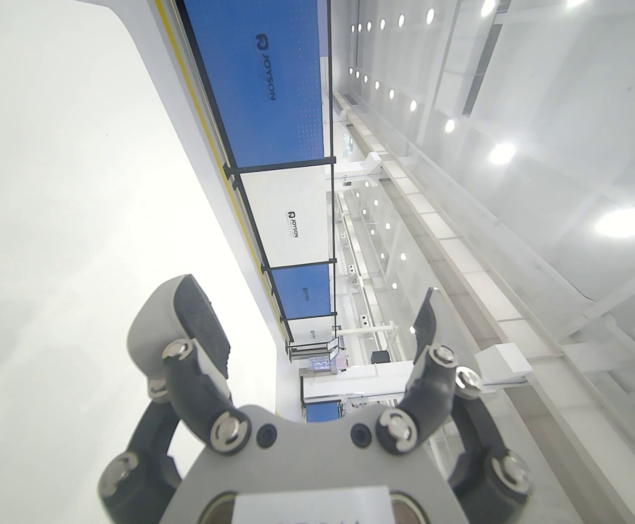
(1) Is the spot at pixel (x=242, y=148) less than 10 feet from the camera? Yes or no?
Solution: yes
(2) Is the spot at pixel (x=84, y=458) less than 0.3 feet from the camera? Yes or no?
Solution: no
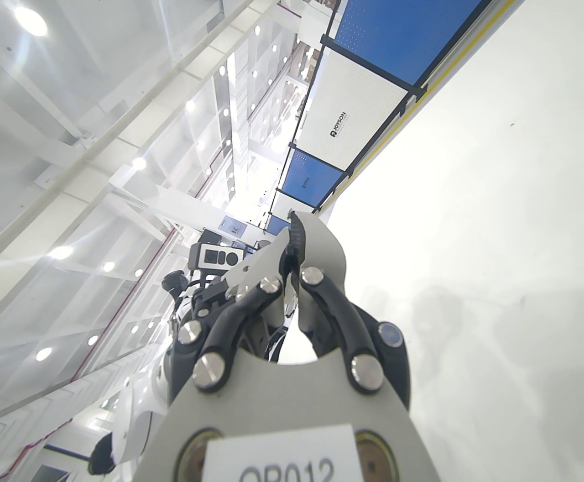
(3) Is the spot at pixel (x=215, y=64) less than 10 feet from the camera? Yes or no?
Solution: no
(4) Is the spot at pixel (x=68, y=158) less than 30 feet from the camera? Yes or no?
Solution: yes
